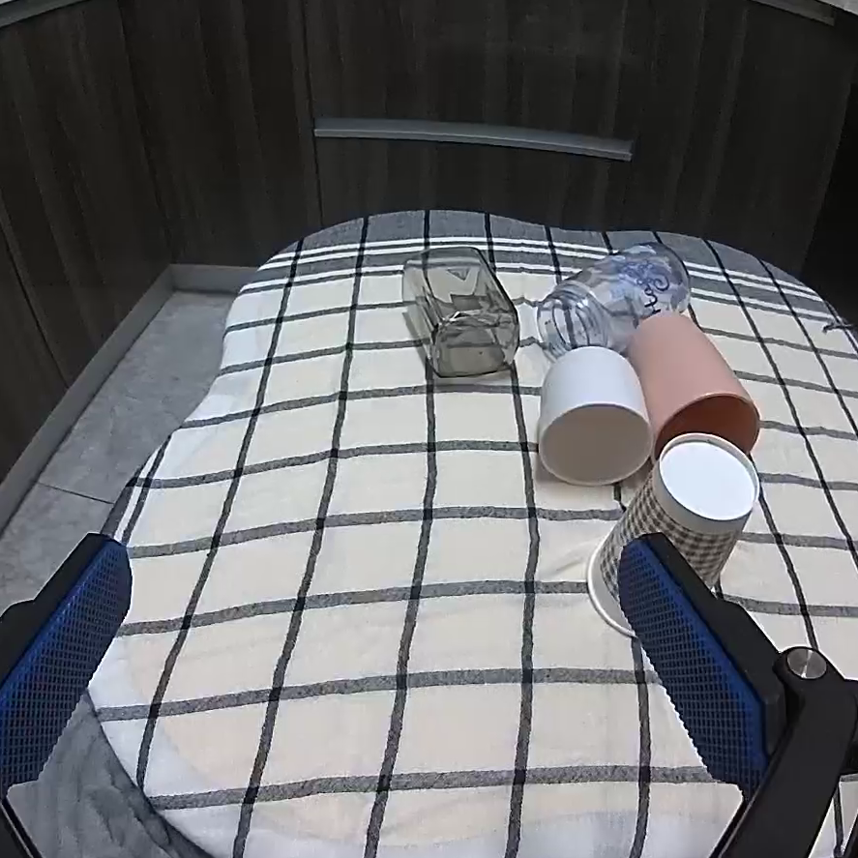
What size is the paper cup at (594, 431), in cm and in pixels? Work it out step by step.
True size ≈ 8.3 cm
Endpoints: (594, 347), (594, 485)
Size in the image = 485 - 347 = 138 px
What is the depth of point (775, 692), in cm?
5.7
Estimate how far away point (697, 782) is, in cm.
19.9
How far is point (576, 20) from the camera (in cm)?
82.2
